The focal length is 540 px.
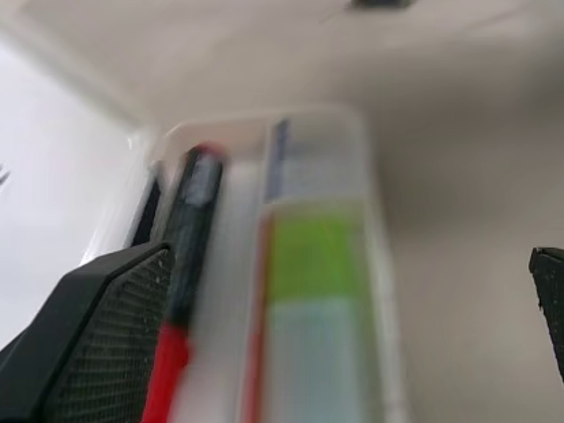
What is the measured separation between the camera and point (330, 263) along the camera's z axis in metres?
0.192

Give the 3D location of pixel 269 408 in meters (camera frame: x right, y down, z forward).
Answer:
(-0.004, 0.059, 0.157)

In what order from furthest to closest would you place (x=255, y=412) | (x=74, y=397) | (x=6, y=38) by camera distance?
(x=6, y=38), (x=255, y=412), (x=74, y=397)

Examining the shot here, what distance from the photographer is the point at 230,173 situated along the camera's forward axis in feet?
0.808

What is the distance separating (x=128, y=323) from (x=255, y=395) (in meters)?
0.091

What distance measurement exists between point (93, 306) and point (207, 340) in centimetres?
11.6

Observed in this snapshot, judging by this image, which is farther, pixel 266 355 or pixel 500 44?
pixel 500 44

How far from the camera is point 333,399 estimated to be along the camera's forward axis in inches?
6.16

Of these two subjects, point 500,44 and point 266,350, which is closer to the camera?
point 266,350

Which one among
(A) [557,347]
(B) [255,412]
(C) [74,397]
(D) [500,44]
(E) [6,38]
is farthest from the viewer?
(D) [500,44]

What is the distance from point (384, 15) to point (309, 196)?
0.595ft

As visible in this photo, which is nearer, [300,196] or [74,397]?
[74,397]

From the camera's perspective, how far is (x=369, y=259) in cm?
19.5

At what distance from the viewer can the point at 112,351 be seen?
0.073 m

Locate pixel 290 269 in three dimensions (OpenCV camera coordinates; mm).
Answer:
(3, 21, 193)

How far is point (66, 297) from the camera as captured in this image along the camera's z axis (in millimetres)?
72

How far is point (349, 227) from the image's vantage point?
207mm

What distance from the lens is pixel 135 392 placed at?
0.267ft

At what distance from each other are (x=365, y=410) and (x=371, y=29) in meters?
0.254

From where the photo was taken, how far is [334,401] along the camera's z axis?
0.156m

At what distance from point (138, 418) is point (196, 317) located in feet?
0.349

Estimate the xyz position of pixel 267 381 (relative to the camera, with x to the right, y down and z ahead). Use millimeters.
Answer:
(-4, 52, 163)
